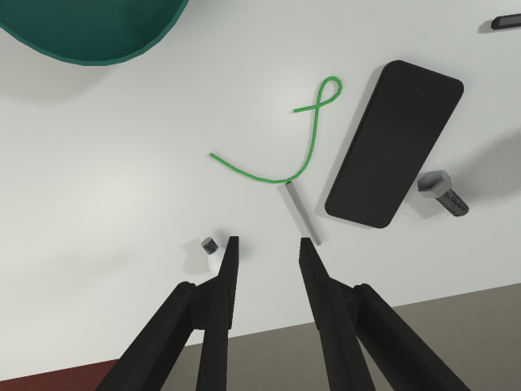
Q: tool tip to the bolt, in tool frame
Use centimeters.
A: right: 16 cm, up: 1 cm, forward: 8 cm
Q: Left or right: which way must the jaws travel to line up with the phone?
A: right
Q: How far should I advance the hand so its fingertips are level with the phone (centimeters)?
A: about 10 cm
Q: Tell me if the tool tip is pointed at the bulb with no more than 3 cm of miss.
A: no
